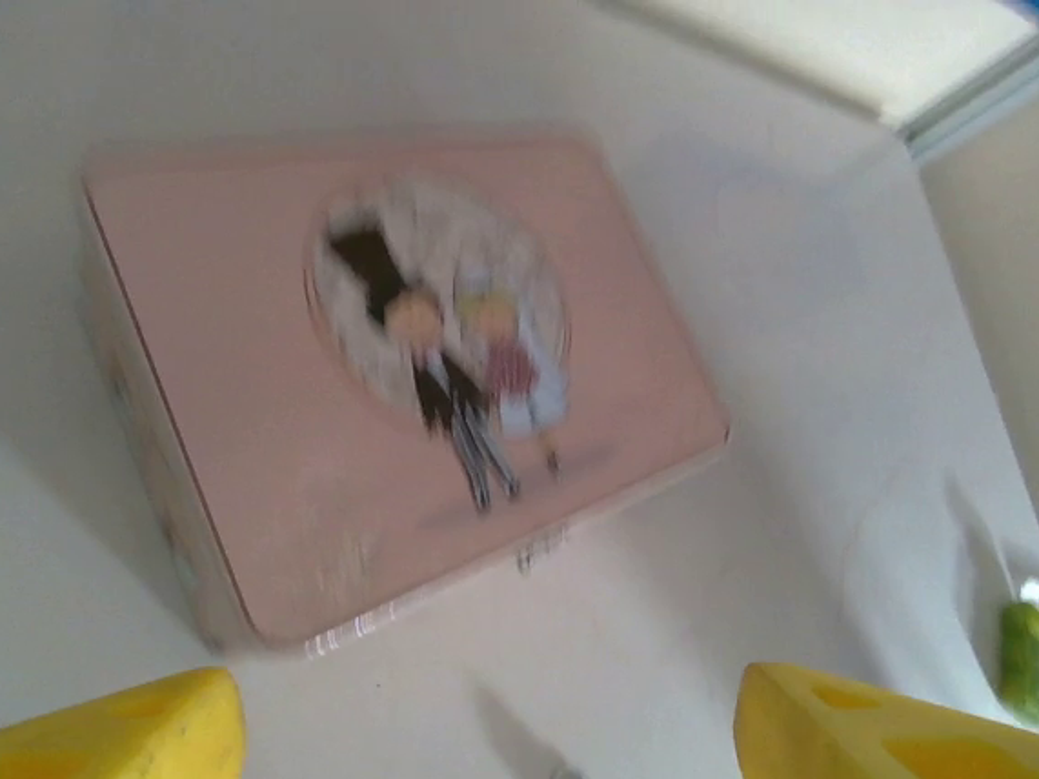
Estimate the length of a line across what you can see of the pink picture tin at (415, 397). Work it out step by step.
Actual size ≈ 17.1 cm
Endpoints: (320, 144), (478, 561)
Size in pixels = √((478 - 320)² + (561 - 144)²) = 446 px
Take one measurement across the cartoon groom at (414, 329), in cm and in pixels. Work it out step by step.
Actual size ≈ 10.6 cm
Endpoints: (357, 223), (489, 466)
Size in pixels = √((489 - 357)² + (466 - 223)²) = 277 px
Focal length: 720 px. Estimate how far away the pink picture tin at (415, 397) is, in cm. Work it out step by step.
Distance = focal length × actual size / size in pixels = 720 × 17.1 / 446 = 27.6 cm
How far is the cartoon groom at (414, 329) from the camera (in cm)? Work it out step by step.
Distance = focal length × actual size / size in pixels = 720 × 10.6 / 277 = 27.6 cm
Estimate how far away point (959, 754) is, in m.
0.07
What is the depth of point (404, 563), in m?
0.24
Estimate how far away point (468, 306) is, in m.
0.29
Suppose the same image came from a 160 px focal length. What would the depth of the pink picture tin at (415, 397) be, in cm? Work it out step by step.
Distance = focal length × actual size / size in pixels = 160 × 17.1 / 446 = 6.1 cm
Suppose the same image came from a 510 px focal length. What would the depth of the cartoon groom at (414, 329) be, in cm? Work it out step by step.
Distance = focal length × actual size / size in pixels = 510 × 10.6 / 277 = 19.5 cm
